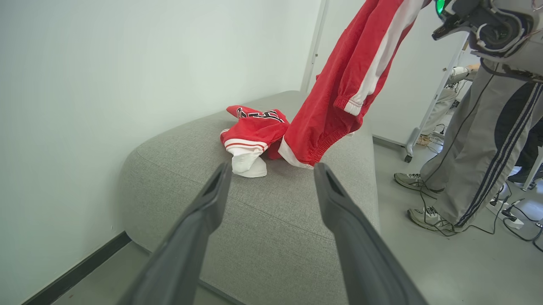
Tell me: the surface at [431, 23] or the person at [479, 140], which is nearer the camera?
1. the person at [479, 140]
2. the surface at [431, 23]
1
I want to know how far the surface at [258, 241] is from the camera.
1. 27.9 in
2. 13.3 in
2
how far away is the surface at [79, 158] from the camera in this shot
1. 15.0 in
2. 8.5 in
1
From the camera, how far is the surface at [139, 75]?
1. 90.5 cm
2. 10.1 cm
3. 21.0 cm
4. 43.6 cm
4
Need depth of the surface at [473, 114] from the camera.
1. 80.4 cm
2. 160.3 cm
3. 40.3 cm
1
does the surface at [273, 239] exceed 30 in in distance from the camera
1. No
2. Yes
1
